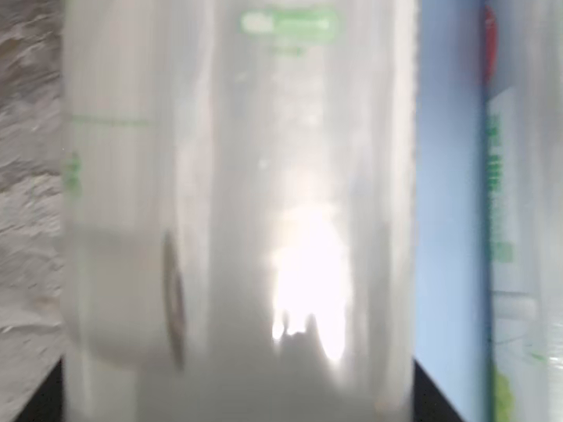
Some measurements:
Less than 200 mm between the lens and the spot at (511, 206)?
No
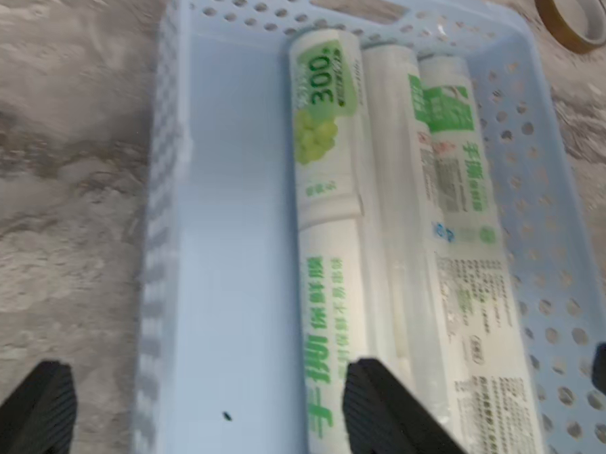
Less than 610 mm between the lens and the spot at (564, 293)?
Yes
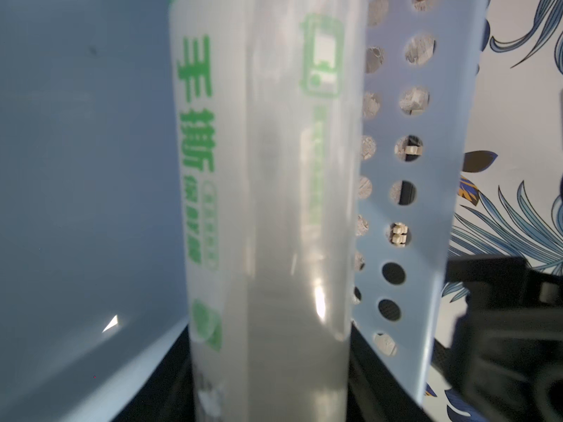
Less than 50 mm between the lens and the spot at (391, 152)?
No
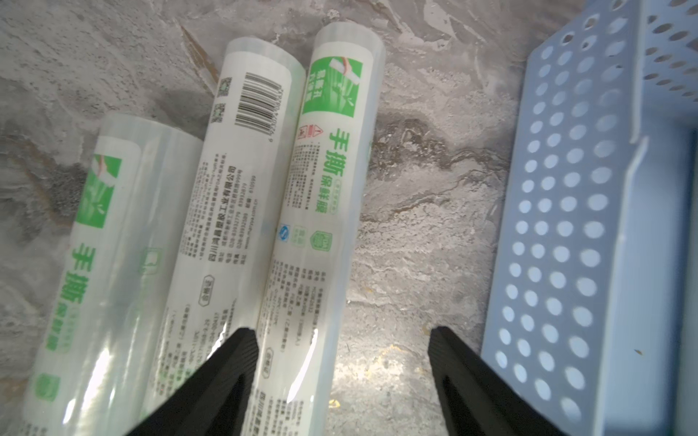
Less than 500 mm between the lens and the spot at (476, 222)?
Yes
